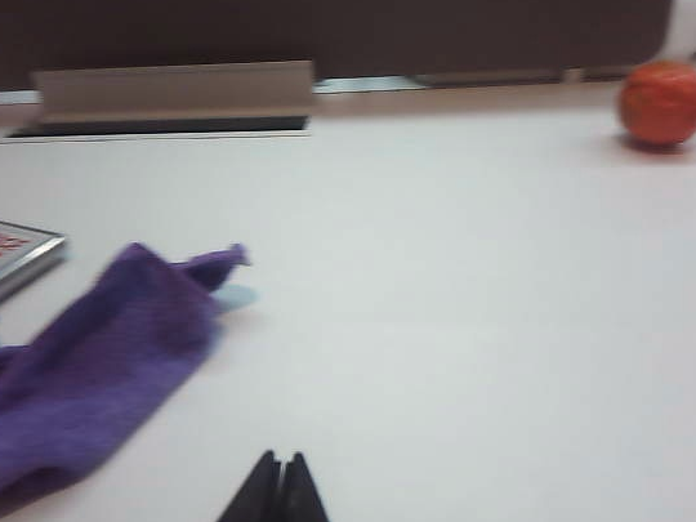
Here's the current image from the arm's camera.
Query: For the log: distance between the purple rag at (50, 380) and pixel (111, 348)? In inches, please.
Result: 1.3
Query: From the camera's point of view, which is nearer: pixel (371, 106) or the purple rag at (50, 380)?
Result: purple rag at (50, 380)
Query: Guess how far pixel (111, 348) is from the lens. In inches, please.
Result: 12.4
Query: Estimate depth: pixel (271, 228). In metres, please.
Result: 0.469
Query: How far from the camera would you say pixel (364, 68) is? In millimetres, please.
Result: 730
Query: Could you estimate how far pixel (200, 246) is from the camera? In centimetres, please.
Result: 45.1
